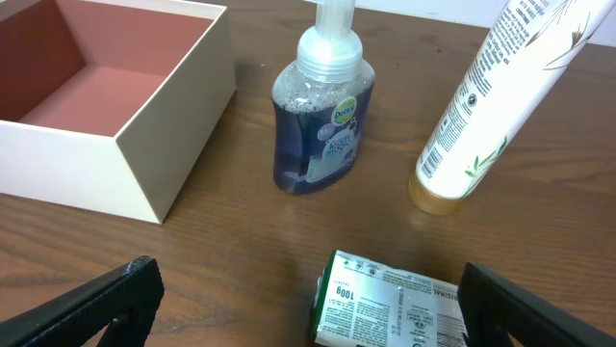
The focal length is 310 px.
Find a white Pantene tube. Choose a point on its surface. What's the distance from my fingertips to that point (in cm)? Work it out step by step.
Where the fingertips would meet: at (304, 287), depth ≈ 9.5 cm
White Pantene tube: at (542, 30), depth ≈ 14.8 cm
Ahead = object depth - fingertip depth = 14.8 - 9.5 = 5.3 cm
Right of the fingertips ≈ 11.4 cm
Down from the fingertips ≈ -10.3 cm
Distance = sqrt(ahead^2 + right^2 + down^2) = sqrt(5.3^2 + 11.4^2 + (-10.3)^2) = 16.3 cm
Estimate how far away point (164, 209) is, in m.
0.24
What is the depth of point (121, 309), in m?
0.08
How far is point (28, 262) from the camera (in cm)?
21.7
